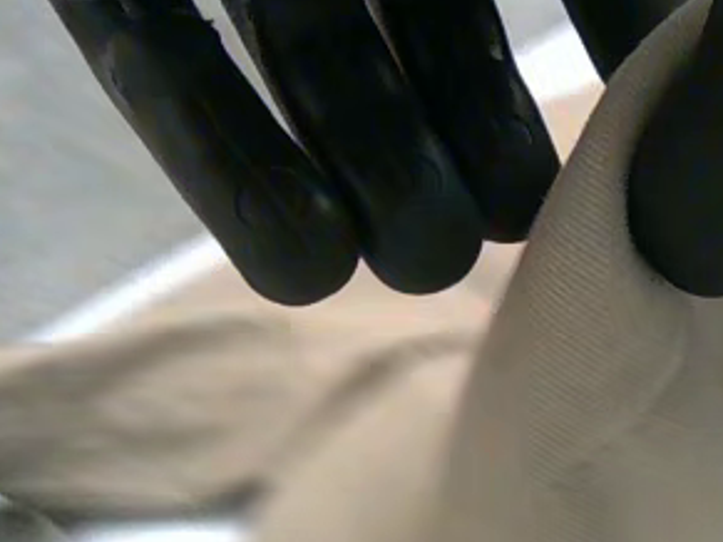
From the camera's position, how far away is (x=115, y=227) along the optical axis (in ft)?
2.152

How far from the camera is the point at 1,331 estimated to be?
0.650 metres

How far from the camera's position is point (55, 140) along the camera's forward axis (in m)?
0.627

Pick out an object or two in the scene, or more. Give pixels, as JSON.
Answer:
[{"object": "tan cloth", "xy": [555, 520]}]

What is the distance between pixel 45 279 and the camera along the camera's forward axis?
0.652 metres

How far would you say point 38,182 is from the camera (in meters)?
0.631
